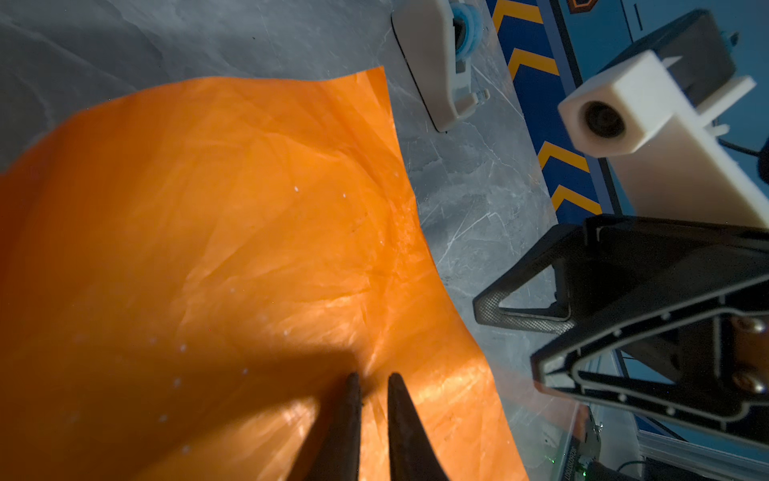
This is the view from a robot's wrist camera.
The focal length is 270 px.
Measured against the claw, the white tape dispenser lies right.
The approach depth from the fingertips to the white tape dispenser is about 0.23 m.
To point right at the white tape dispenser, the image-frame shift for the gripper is up.
